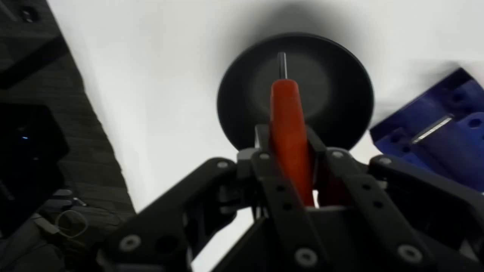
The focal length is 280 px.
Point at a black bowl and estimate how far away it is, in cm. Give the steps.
Pixel: (349, 94)
Opposite edges: (218, 91), (373, 91)
Size in pixels = 373 − 218 = 155 px
Physical size ≈ 16.2 cm
Distance = focal length × physical size ÷ size in pixels = 280 × 16.2 ÷ 155 = 29.3 cm
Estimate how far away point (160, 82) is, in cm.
40.6
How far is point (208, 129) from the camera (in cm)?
42.8
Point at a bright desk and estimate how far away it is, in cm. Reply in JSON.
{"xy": [170, 87], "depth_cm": 40.6}
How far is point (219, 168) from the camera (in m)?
0.118
